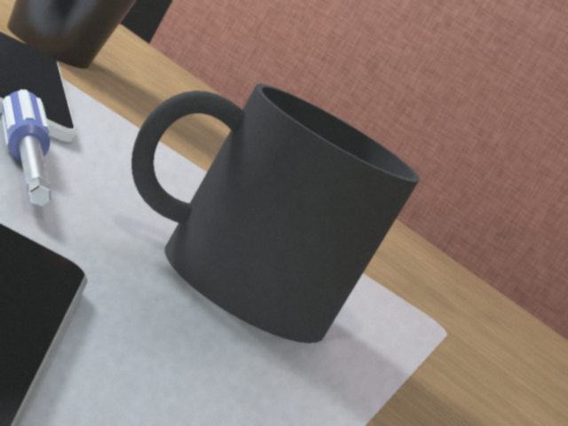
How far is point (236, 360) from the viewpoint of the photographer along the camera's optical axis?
0.478 meters

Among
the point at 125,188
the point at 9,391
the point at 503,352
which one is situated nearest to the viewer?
the point at 9,391

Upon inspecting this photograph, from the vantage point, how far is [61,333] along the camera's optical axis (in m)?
0.397

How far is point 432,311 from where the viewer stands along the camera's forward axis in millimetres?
716

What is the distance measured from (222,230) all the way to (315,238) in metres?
0.040

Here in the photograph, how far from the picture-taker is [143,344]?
1.454ft

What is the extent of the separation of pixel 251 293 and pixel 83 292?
0.088 m

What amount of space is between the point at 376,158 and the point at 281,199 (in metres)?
0.082

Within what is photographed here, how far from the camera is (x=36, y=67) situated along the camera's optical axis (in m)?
0.709

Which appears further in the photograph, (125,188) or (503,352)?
(503,352)

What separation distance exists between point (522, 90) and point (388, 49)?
4.73 inches

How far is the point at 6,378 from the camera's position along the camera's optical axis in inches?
13.63

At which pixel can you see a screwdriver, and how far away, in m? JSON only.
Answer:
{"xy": [28, 141], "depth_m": 0.546}

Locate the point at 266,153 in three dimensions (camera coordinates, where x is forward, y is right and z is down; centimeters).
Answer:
(51.5, -0.7, -2.5)

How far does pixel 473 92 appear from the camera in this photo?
960mm

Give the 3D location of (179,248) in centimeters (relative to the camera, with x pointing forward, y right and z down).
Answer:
(54.0, -4.6, 1.5)

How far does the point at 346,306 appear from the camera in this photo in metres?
0.629

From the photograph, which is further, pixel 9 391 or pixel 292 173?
pixel 292 173
